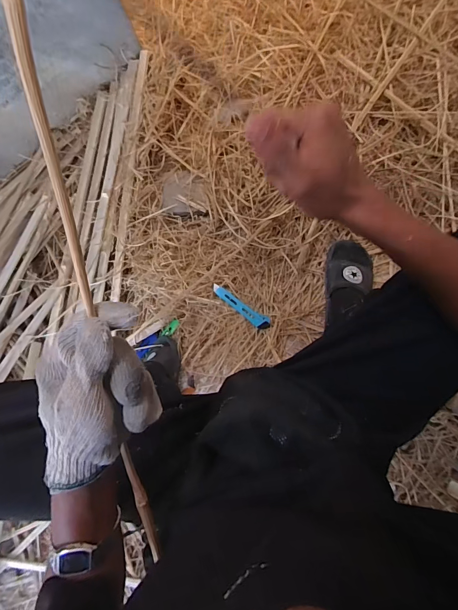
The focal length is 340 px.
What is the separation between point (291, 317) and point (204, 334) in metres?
0.204

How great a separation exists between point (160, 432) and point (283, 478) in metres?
0.165

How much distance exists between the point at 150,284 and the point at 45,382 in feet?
1.836

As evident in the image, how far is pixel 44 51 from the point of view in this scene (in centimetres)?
72.5

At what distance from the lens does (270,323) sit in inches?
31.10

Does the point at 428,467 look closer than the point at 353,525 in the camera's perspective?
No

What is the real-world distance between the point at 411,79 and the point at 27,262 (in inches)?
38.27

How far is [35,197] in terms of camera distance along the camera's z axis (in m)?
0.857

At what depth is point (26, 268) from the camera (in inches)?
34.05

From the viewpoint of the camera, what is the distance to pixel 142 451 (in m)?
0.431

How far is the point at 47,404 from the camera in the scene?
0.267m

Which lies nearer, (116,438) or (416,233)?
(416,233)

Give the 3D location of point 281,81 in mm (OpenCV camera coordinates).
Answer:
(113, -480, 740)

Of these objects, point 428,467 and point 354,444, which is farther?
point 428,467

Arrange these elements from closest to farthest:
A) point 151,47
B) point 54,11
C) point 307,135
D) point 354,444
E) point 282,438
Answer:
1. point 307,135
2. point 282,438
3. point 354,444
4. point 54,11
5. point 151,47

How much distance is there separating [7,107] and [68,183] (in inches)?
7.43

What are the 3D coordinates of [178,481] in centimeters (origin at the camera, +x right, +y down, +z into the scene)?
(-6.5, 22.8, 44.6)

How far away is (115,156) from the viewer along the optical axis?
0.857 metres

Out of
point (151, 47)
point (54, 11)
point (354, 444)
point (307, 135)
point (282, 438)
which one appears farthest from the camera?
point (151, 47)

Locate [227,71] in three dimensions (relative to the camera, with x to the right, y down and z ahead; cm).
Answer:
(-0.3, -49.5, 73.0)

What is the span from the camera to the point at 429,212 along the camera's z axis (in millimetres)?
763

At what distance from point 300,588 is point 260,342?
1.571 ft

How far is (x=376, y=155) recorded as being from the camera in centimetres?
74.3
